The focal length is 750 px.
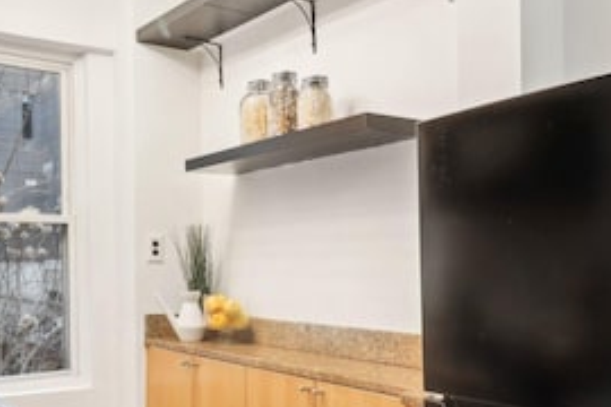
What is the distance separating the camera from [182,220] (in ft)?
12.2

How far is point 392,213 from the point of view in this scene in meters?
2.69

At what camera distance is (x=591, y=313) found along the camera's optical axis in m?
1.28

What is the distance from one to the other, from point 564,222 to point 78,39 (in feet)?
9.63

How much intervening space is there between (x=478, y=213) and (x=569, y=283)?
0.25 m

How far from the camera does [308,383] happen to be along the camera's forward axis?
248cm

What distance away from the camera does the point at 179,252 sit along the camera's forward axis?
3694mm

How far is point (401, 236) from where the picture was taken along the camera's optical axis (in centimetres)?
265

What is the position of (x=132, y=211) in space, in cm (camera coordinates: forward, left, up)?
(359, 84, -4)

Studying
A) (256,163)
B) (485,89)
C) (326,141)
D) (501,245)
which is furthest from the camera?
(256,163)

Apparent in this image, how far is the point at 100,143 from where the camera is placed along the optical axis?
3.79 meters

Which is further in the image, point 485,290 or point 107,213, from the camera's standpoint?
point 107,213

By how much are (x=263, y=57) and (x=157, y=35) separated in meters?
0.59

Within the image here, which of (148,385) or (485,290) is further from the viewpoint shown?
(148,385)

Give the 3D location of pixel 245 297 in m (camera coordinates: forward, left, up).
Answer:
(3.44, 0.28, -0.44)

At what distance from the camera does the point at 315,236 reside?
3037 mm

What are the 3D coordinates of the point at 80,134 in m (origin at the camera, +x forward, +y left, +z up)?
(3.78, 1.14, 0.34)

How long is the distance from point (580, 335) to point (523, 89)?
0.82 metres

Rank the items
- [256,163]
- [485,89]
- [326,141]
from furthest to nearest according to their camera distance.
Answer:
[256,163]
[326,141]
[485,89]

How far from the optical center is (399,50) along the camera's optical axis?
2745mm

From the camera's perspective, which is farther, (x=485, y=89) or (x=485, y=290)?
(x=485, y=89)

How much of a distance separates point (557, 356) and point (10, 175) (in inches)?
117

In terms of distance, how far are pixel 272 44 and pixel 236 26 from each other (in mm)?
264
